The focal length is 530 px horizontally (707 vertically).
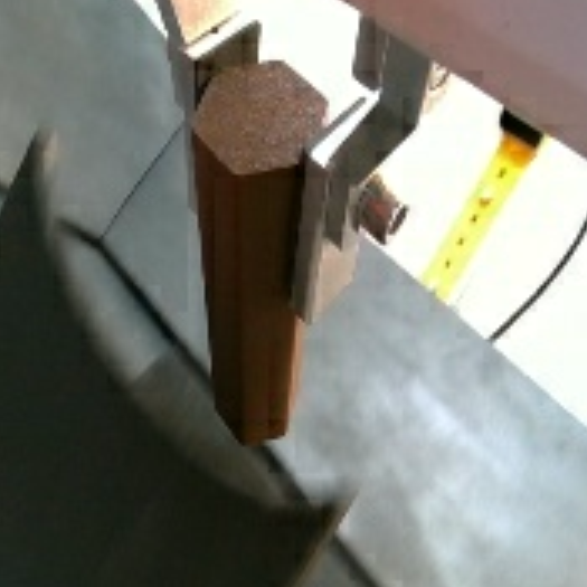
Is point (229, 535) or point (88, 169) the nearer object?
point (229, 535)

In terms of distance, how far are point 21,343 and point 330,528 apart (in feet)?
0.31

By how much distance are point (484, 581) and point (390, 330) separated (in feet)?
0.52

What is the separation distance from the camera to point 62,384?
12.7 centimetres

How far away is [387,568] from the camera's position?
1.012 ft

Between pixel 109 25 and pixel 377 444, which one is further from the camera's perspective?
pixel 109 25

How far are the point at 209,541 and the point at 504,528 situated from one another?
0.938 ft

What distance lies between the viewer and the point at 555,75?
0.07 meters

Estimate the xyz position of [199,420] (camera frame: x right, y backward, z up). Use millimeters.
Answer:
(-40, -219, -41)

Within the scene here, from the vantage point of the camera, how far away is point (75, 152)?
42.6cm

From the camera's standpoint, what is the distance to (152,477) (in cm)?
11.0

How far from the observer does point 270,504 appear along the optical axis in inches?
3.86

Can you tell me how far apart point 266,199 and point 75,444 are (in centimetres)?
6.4

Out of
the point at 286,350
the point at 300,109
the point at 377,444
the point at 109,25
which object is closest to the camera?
the point at 300,109

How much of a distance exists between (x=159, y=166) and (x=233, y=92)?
40.9 centimetres

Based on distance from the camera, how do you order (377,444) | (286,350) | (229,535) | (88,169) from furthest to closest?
(88,169)
(377,444)
(286,350)
(229,535)

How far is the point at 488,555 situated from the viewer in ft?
1.06

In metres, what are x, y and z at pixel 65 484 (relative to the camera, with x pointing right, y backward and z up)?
(-0.056, -0.121, -0.035)

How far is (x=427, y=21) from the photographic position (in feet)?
0.25

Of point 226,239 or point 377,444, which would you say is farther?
point 377,444

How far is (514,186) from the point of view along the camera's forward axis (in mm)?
515

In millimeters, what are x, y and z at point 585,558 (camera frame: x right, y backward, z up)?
(177, -333, -122)
